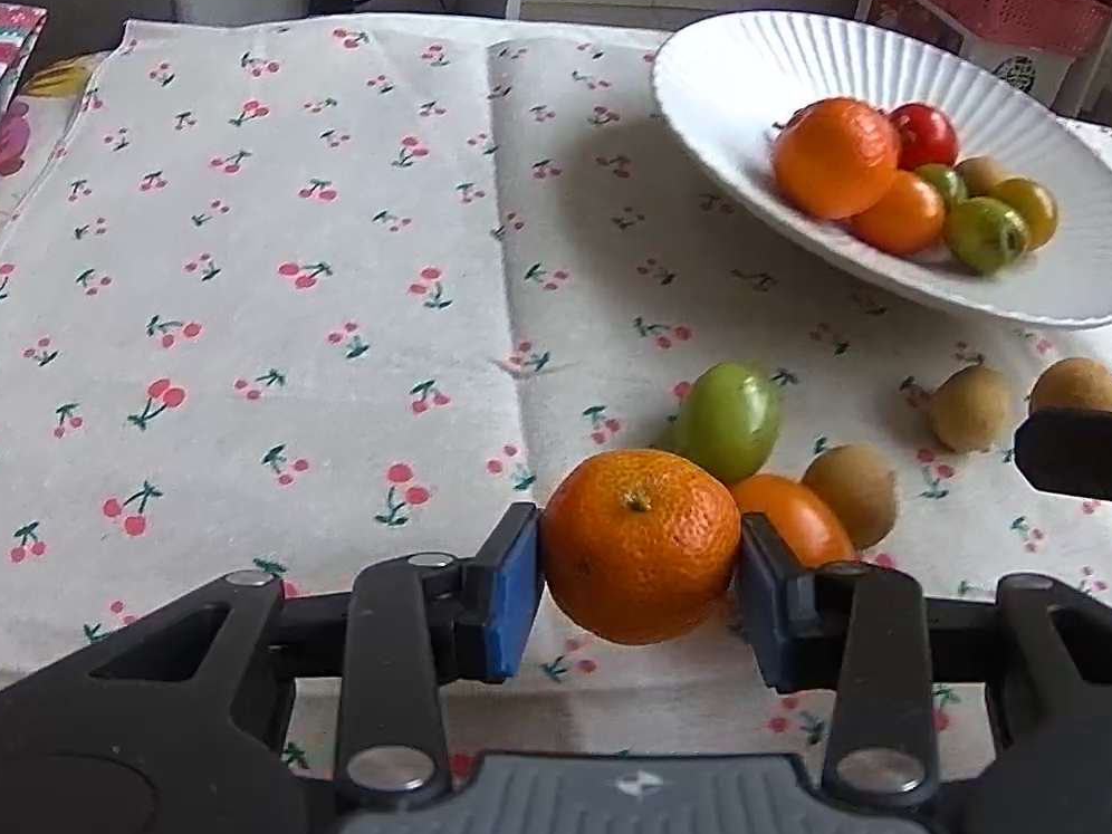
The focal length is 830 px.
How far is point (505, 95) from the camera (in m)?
0.342
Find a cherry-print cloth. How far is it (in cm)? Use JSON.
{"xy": [274, 288], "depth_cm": 24.2}
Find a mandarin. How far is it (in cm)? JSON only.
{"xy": [642, 542], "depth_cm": 13.3}
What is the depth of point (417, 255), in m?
0.265
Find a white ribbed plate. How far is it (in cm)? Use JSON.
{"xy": [1089, 199], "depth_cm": 31.8}
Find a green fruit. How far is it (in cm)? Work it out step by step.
Position in the image: (726, 422)
Edges: (689, 392), (774, 448)
Size in pixels = sqrt((774 - 689)**2 + (448 - 392)**2) = 102 px
True size ~ 2.7 cm
Distance = focal length * true size / size in pixels = 830 * 2.7 / 102 = 22.0 cm
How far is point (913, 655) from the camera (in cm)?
7.9
